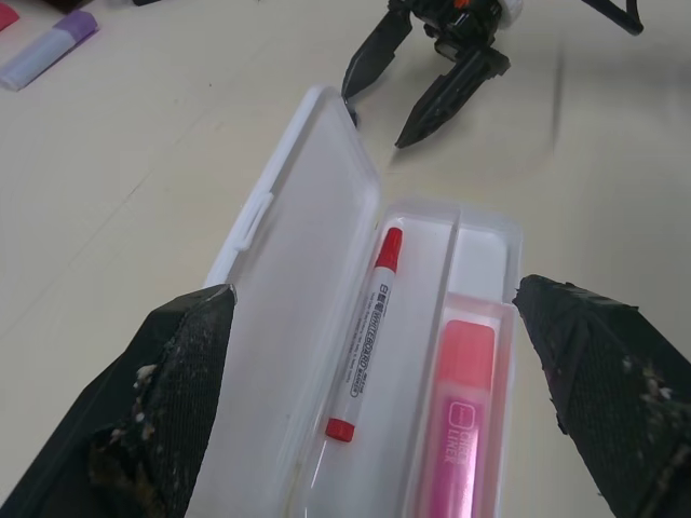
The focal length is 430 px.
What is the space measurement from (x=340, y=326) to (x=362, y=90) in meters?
0.20

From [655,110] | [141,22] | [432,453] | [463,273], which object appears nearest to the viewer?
[432,453]

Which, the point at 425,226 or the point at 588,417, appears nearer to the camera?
the point at 588,417

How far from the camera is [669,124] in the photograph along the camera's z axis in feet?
0.98

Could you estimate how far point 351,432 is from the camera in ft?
0.66

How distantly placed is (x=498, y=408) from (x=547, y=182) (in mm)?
157

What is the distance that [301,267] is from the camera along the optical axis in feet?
0.67

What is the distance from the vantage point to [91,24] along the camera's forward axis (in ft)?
1.41

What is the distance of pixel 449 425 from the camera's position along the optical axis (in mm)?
196

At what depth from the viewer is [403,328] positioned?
0.768 ft

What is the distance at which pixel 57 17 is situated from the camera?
46.2cm

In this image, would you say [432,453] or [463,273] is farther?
[463,273]

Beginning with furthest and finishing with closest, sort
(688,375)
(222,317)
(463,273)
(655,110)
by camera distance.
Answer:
(655,110) → (463,273) → (222,317) → (688,375)

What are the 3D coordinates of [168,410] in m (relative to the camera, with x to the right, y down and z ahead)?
(-0.027, 0.023, 0.065)

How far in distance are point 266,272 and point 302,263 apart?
1.10 inches

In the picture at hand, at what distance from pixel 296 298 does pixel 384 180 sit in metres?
0.13

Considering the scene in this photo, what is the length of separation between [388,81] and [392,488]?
295 mm

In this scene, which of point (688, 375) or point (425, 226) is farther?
point (425, 226)

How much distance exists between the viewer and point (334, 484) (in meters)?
0.20

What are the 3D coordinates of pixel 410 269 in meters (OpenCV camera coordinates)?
(0.039, 0.005, 0.253)

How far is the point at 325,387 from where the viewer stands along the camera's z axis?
21.1 cm

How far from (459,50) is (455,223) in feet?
0.37

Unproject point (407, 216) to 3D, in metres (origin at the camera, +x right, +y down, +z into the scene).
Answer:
(0.040, -0.029, 0.272)
